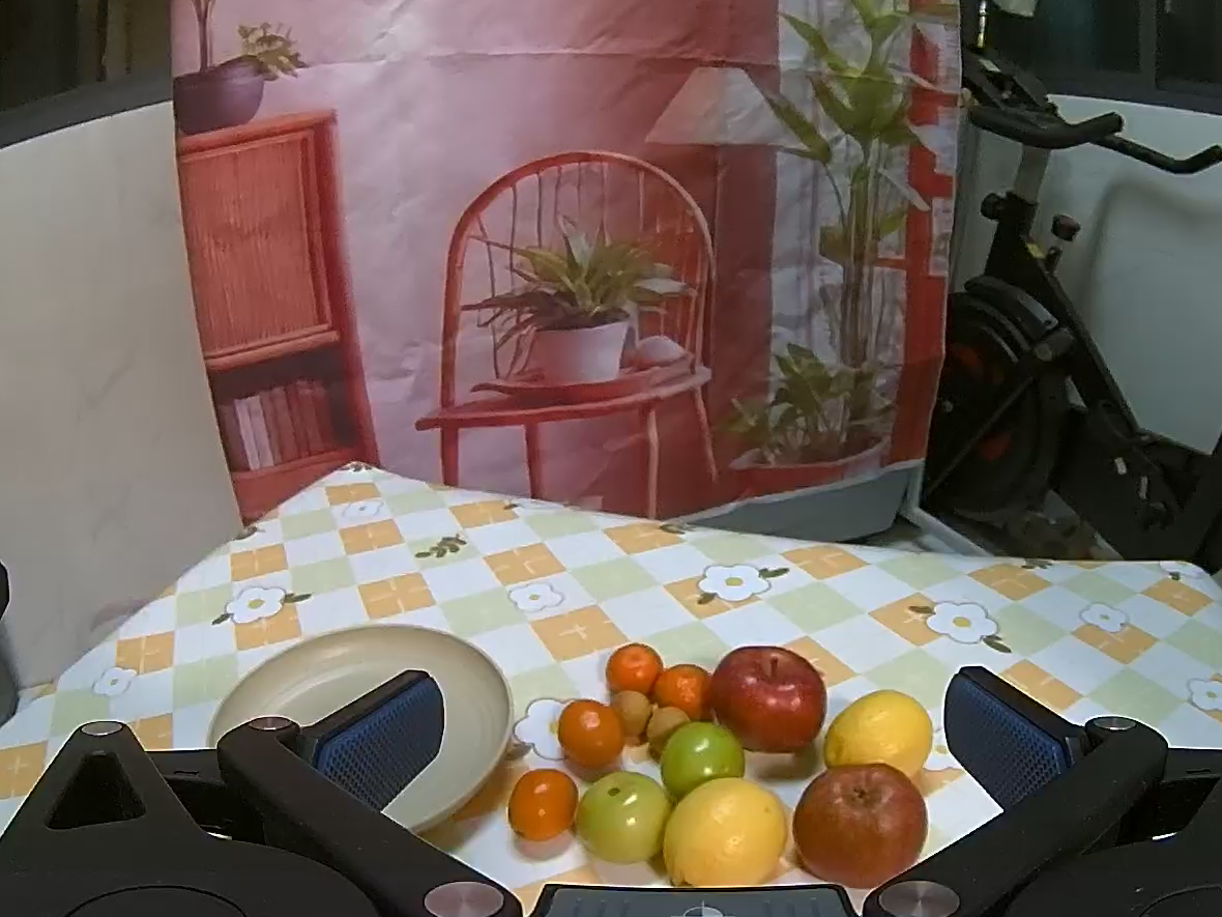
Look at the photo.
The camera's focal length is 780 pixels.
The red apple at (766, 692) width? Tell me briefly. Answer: Width-wise, the red apple at (766, 692) comes in at 6.6cm.
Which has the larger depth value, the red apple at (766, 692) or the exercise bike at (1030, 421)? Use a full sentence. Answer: Comparing the red apple at (766, 692) with the exercise bike at (1030, 421), the object at greater depth is the exercise bike.
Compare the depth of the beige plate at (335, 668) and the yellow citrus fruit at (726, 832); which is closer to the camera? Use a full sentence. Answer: Between the beige plate at (335, 668) and the yellow citrus fruit at (726, 832), the one that comes first in depth is the yellow citrus fruit.
